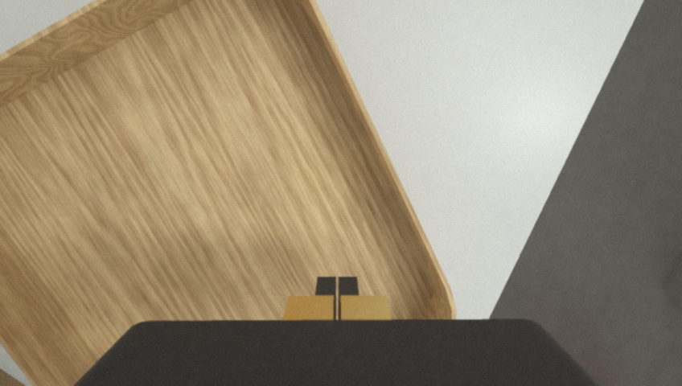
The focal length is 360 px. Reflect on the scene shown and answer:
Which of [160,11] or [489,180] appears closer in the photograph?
[160,11]

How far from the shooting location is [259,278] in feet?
0.89

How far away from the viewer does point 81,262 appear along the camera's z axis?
266 millimetres

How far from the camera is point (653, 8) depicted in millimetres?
1033

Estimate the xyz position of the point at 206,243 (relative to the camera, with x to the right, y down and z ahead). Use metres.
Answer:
(-0.100, 0.037, 0.264)

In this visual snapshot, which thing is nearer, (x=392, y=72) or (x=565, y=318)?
(x=392, y=72)

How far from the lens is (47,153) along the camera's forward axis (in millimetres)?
251

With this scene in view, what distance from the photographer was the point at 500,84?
24.6 cm

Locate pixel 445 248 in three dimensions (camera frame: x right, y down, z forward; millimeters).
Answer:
(79, 42, 269)

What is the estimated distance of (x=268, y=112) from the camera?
0.807 feet

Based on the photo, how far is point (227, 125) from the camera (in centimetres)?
24.8

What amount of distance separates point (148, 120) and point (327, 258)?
15.9cm

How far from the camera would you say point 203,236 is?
0.863ft

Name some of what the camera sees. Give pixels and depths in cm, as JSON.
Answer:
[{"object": "tray", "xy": [190, 178], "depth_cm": 25.5}]

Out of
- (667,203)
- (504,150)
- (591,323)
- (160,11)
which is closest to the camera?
(160,11)

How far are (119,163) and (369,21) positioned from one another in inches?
7.86

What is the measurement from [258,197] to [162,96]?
9.4cm

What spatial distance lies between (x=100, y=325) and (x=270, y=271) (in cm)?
14.0
